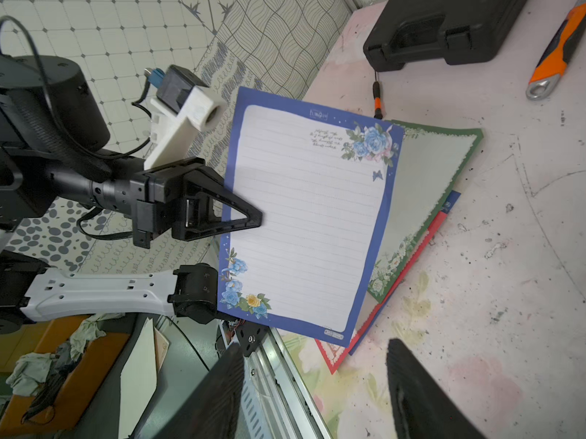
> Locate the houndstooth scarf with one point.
Not visible
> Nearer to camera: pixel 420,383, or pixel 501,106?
Pixel 420,383
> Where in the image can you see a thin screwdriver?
377,98
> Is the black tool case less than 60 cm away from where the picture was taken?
Yes
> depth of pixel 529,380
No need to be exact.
20 cm
